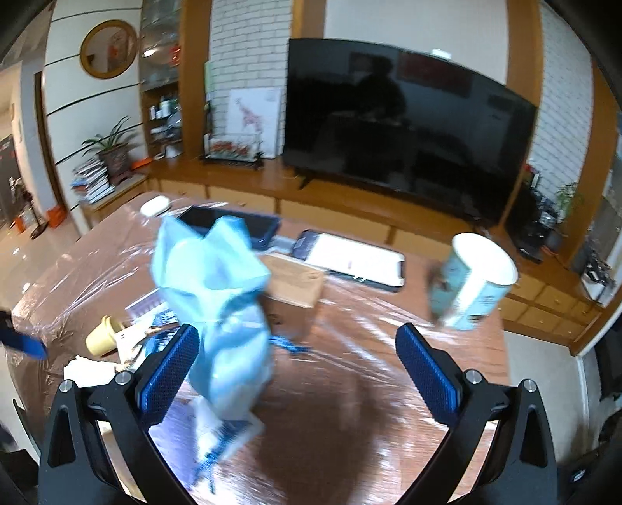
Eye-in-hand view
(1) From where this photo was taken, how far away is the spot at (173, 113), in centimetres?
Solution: I'd estimate 143 centimetres.
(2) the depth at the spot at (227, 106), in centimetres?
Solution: Close to 145 centimetres.
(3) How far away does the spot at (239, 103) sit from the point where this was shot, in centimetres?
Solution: Somewhere near 140 centimetres.
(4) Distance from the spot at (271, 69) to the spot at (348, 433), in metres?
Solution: Roughly 1.78 metres.
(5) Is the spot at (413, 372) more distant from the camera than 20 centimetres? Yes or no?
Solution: No
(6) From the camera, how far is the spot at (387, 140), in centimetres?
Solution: The depth is 96 centimetres.
